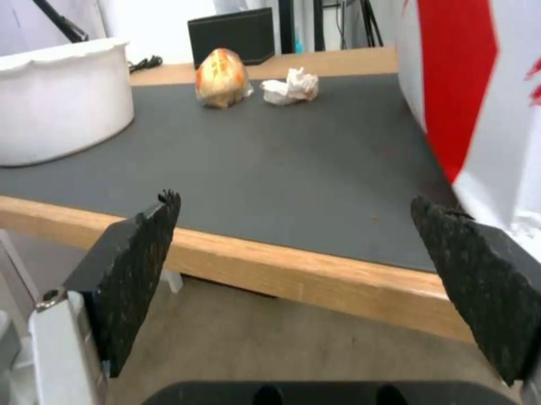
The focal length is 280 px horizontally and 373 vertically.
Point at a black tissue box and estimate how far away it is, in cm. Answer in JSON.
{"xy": [231, 34], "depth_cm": 68.7}
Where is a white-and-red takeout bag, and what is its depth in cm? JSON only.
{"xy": [479, 95], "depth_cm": 14.5}
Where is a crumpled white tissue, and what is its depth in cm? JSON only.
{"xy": [289, 86], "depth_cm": 38.3}
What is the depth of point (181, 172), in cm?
28.0
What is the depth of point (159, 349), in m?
1.058
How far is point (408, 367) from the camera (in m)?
0.938
